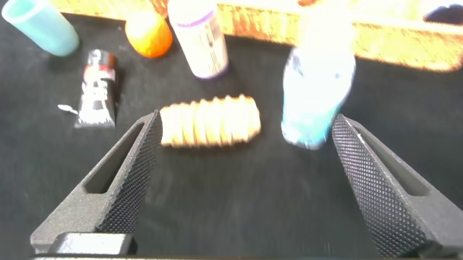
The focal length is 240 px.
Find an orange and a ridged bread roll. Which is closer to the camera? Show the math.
Orange: at (148, 32), depth ≈ 37.8 cm
Ridged bread roll: at (215, 122), depth ≈ 30.9 cm
Depths: 30.9 < 37.8
Answer: ridged bread roll
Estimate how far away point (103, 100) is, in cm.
38.3
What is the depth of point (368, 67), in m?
0.345
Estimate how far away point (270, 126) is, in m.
0.332
